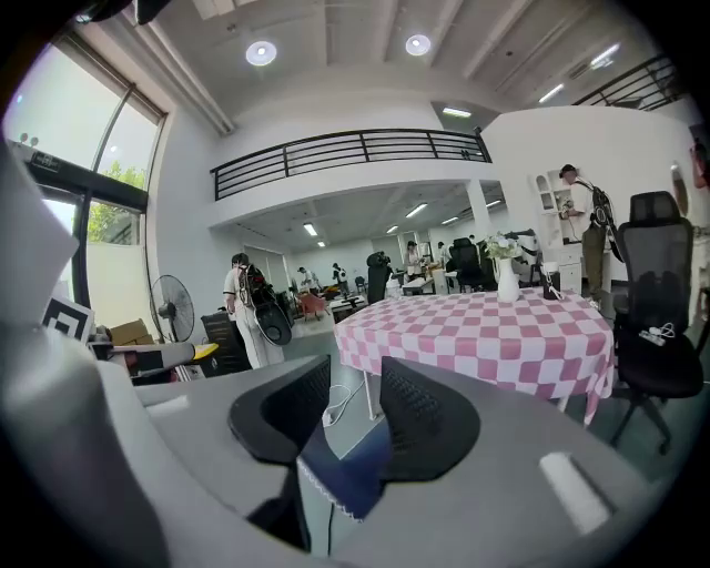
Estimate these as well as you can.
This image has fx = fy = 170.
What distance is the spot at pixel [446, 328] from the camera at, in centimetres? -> Looks like 58.7 cm.
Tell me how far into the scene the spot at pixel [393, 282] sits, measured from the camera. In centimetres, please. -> 117.6 cm, roughly.
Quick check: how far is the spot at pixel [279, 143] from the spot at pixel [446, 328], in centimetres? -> Approximately 402.5 cm.
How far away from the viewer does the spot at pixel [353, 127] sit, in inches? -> That's 108.1 in.
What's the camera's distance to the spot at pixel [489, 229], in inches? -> Roughly 109.7 in.
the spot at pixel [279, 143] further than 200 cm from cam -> yes
